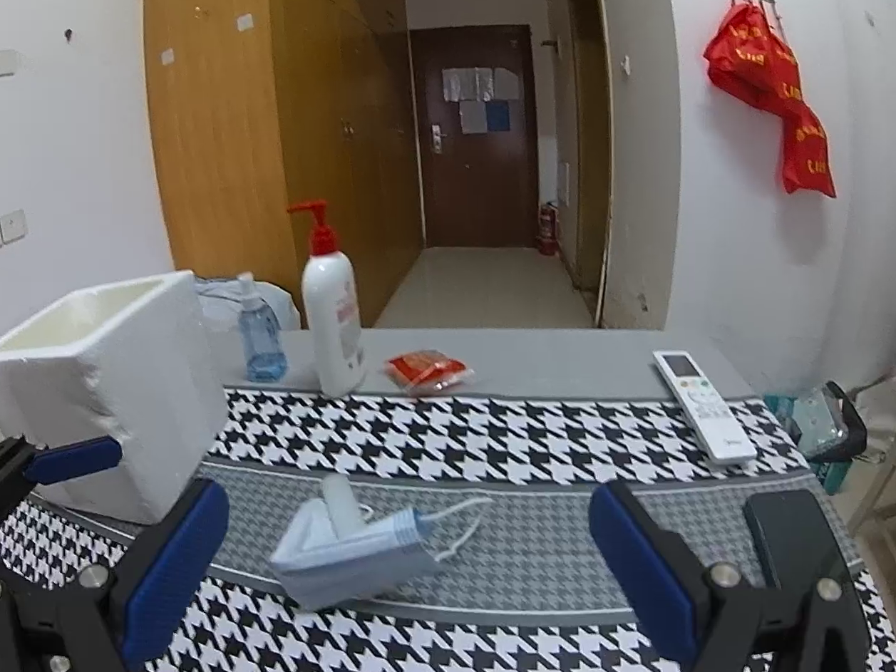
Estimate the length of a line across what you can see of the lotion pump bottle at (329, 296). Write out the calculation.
True size ≈ 19.7 cm
Edges: (314, 201), (345, 394)
Apparent size = √((345 - 314)² + (394 - 201)²) = 195 px
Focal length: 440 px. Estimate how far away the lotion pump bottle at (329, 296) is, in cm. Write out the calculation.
Distance from the camera = focal length × true size / apparent size = 440 × 19.7 / 195 = 44.5 cm
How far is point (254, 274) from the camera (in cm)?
157.5
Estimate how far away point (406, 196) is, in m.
3.226
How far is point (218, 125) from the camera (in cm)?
130.8
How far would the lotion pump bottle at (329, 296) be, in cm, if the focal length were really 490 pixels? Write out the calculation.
Distance from the camera = focal length × true size / apparent size = 490 × 19.7 / 195 = 49.5 cm
